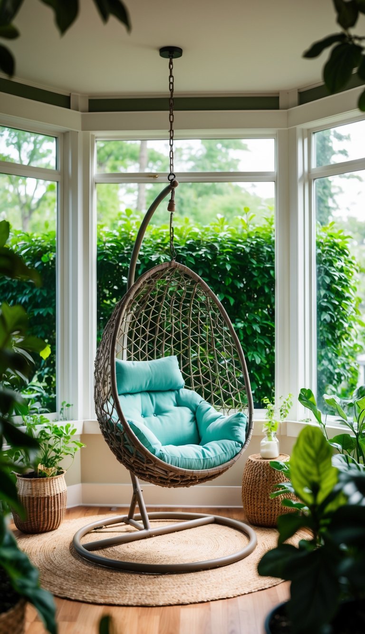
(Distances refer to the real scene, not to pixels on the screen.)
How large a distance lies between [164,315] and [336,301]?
113 centimetres

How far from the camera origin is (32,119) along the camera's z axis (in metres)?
3.92

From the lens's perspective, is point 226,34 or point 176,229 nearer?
point 226,34

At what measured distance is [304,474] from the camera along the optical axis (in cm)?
118

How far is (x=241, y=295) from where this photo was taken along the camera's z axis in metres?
4.23

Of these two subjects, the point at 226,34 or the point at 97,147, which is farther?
the point at 97,147

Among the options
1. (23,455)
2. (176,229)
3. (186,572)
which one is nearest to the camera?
(186,572)

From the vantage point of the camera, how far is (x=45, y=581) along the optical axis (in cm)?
271

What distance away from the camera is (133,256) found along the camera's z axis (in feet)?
11.4

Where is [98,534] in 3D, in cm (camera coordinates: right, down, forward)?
(-47, 120, 338)

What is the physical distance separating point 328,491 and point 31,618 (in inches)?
70.2

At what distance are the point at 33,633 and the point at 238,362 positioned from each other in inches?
90.8

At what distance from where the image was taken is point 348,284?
3.93m

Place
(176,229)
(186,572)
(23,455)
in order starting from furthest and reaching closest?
(176,229), (23,455), (186,572)

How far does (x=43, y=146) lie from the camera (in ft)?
13.5

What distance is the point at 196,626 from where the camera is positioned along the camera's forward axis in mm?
2332

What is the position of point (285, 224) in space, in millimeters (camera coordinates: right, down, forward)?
(697, -625, 4137)

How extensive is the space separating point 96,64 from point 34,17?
2.12 ft

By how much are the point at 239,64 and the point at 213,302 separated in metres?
1.42

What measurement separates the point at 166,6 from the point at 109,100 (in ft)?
4.45

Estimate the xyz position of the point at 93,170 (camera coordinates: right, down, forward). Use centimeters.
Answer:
(-62, -102, 425)

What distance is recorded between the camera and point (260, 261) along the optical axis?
167 inches
